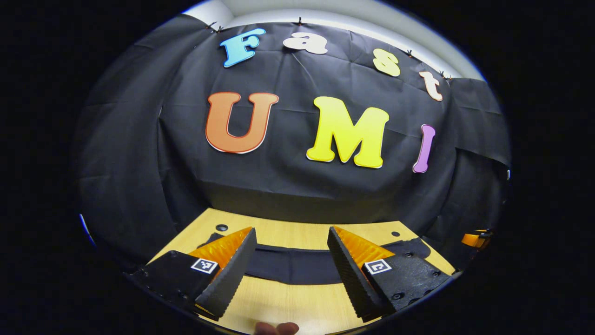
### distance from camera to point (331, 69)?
0.530 m

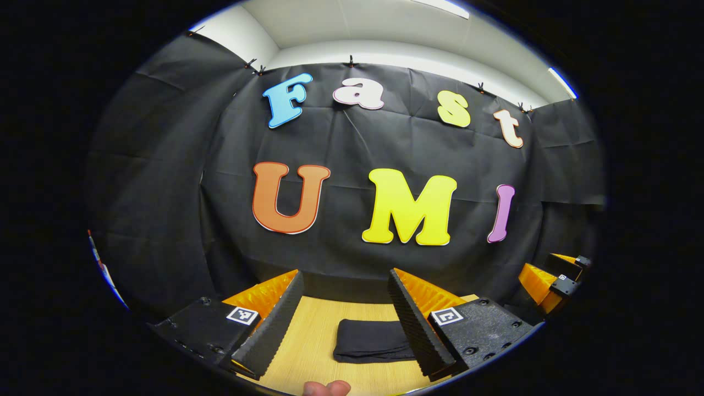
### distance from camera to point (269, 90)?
0.615 m

